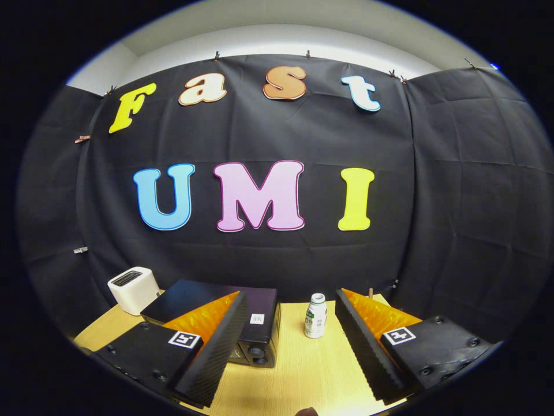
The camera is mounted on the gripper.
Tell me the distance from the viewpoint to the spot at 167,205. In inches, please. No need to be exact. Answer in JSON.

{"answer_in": 29}

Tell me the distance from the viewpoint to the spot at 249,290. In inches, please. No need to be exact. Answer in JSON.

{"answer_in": 19}

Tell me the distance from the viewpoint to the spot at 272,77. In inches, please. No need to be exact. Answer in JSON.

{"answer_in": 28}

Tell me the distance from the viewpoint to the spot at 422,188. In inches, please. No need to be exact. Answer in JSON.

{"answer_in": 29}

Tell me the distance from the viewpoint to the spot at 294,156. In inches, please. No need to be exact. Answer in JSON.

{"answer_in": 30}

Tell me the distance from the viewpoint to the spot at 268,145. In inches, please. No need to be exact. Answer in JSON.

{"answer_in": 30}

